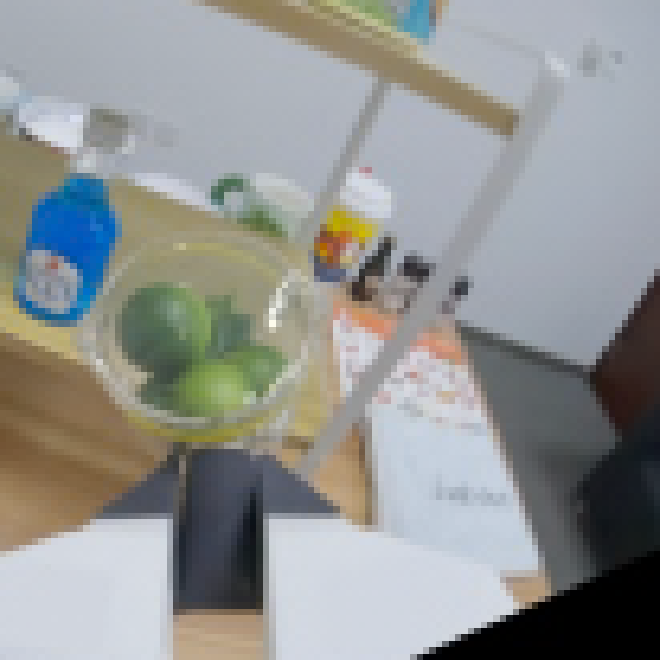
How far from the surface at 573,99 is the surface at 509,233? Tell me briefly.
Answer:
The distance is about 0.64 m.
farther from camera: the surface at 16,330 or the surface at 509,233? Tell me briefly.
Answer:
My answer is the surface at 509,233.
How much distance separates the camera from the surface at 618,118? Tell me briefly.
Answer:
It's roughly 2.11 m from the lens.
